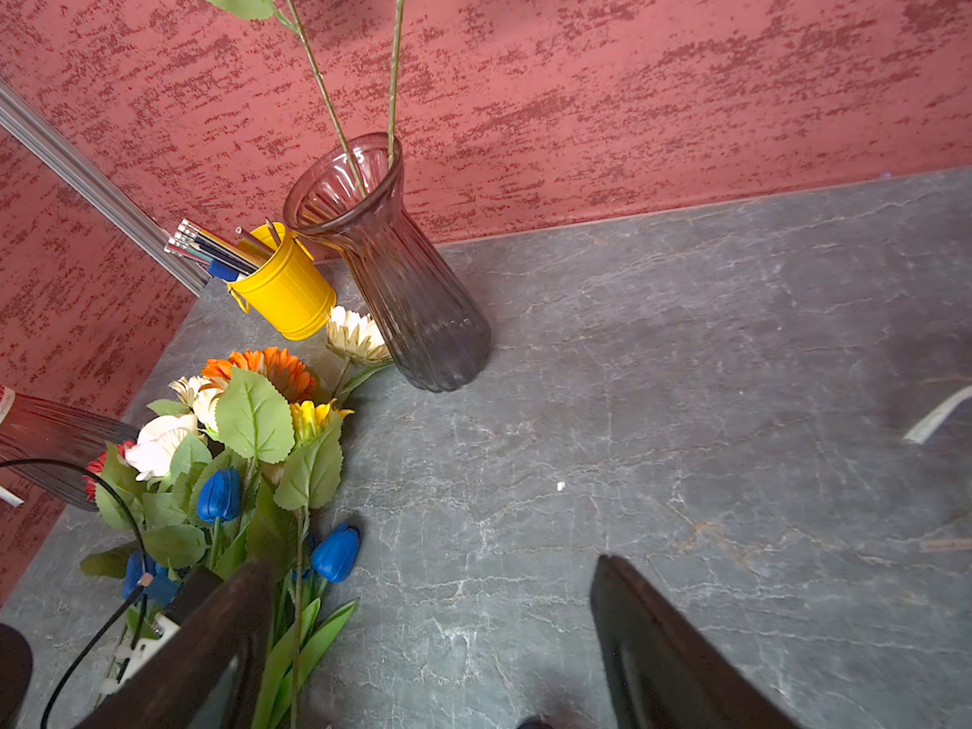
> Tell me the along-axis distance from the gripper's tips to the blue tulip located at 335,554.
17.9 centimetres.
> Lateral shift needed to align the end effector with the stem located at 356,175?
That's 5.8 centimetres to the left.
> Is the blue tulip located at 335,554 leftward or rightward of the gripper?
Easy: left.
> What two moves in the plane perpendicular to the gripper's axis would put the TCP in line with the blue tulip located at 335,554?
Move 7.7 centimetres to the left and 21.6 centimetres down.
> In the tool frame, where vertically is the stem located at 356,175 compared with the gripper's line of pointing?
5.0 centimetres up relative to the gripper axis.
